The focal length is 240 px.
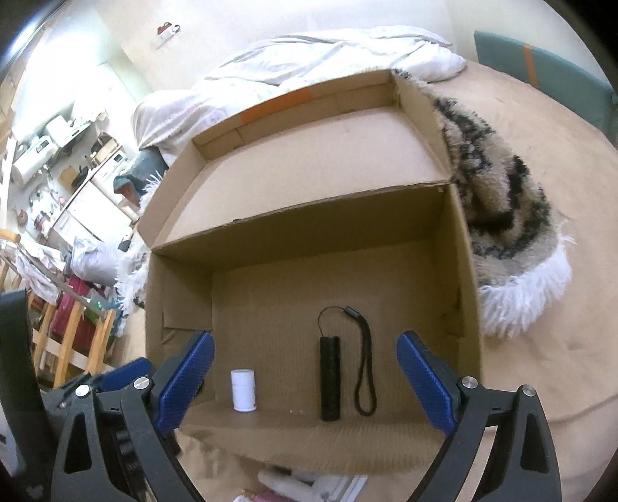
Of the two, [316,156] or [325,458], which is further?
[316,156]

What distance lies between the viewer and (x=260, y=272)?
10.84 inches

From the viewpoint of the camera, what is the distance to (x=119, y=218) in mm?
2034

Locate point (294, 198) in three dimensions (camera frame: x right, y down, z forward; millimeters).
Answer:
(-9, -49, 163)

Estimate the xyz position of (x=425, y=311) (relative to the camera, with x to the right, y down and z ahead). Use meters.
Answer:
(0.112, 0.042, 0.202)

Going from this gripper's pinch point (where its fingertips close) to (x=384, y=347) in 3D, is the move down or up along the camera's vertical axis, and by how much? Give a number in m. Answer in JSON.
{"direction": "down", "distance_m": 0.039}

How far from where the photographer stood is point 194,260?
0.248 meters

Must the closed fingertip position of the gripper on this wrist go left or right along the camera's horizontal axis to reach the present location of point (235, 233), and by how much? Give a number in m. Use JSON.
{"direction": "left", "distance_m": 0.060}

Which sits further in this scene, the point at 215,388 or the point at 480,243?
the point at 215,388

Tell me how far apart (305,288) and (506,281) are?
0.205m

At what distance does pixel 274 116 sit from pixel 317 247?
18.0 centimetres

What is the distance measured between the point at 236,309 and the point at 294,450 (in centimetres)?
17.9

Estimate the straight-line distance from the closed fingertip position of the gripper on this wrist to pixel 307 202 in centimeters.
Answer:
8.4

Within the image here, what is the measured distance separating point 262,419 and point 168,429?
0.587 feet

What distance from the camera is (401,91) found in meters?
0.186

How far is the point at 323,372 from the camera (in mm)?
209

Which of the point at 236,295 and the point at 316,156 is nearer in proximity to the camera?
the point at 316,156

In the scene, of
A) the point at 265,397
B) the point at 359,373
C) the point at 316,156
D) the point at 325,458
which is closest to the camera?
the point at 325,458

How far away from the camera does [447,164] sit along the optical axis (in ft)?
0.408

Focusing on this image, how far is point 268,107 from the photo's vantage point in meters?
0.245

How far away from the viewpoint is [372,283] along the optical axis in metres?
0.228

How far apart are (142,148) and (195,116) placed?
191mm

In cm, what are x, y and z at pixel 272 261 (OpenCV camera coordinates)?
(-3.9, -0.7, 26.9)

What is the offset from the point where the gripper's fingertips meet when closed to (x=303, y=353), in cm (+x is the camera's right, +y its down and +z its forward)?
(-0.5, 5.2, 10.6)

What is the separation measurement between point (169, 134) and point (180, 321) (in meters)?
0.452

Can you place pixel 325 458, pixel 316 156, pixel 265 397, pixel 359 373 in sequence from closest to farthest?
pixel 325 458
pixel 316 156
pixel 359 373
pixel 265 397

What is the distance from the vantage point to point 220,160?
0.925 feet
